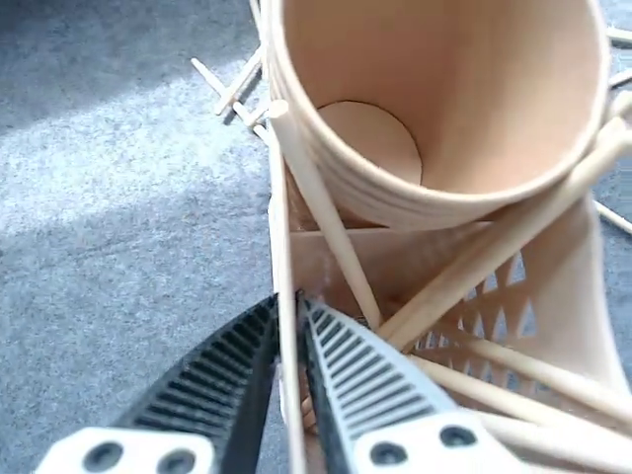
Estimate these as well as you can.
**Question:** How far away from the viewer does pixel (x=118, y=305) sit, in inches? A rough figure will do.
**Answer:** Roughly 12 inches

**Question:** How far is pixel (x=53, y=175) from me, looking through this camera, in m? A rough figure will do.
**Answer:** Roughly 0.32 meters

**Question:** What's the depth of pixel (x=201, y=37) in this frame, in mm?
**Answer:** Roughly 320 millimeters

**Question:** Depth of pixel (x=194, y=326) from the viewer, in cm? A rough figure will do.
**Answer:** Roughly 30 centimeters

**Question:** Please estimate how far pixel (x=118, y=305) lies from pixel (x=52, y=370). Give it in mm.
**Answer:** Roughly 65 millimeters

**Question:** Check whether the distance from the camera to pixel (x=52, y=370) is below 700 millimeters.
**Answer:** Yes

